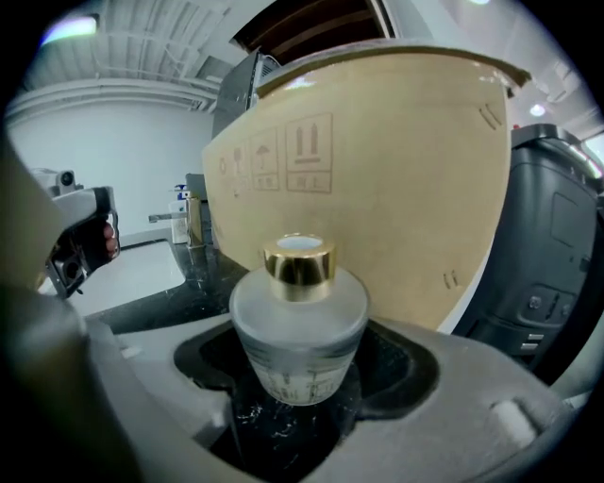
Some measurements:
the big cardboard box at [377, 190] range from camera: 92 mm
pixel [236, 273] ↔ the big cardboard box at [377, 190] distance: 276 mm
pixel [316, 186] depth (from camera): 120 mm
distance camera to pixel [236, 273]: 267 mm
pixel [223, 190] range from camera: 246 mm
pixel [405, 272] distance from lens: 100 mm
